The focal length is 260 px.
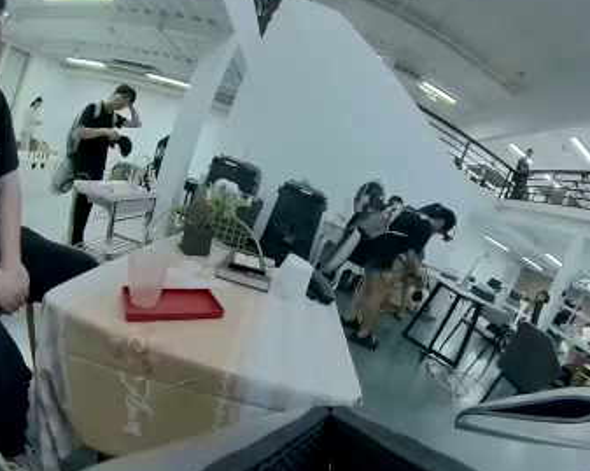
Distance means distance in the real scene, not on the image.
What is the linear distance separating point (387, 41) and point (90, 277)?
5980 mm

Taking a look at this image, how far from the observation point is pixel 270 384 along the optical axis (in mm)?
391

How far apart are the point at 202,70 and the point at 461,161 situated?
4885mm

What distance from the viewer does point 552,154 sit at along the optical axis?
3955mm

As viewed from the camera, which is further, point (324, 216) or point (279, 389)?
point (324, 216)

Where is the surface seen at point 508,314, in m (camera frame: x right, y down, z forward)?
(2.078, 0.711, 2.010)

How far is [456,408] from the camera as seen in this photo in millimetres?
1494

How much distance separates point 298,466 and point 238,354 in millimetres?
405

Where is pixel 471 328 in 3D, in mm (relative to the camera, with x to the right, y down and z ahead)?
(1669, 842, 2060)

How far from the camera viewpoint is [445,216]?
1.974m

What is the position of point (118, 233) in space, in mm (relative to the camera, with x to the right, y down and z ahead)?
(-1813, -64, 2516)

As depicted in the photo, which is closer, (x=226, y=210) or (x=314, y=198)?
(x=226, y=210)

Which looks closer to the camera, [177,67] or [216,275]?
[216,275]

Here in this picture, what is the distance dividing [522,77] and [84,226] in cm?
737.1

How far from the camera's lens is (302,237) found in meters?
3.106

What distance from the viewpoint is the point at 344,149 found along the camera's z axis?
3523 mm

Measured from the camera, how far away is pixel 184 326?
46.6cm

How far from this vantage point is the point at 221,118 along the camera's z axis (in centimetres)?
432.8

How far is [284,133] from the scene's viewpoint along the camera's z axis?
3.418m

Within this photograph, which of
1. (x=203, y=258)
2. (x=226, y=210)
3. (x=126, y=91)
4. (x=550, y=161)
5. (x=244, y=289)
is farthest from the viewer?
(x=550, y=161)

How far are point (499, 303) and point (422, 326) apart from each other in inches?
39.42

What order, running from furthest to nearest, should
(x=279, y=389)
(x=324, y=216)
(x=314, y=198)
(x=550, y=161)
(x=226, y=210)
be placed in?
(x=550, y=161), (x=324, y=216), (x=314, y=198), (x=226, y=210), (x=279, y=389)

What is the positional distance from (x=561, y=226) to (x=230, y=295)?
216.74 inches
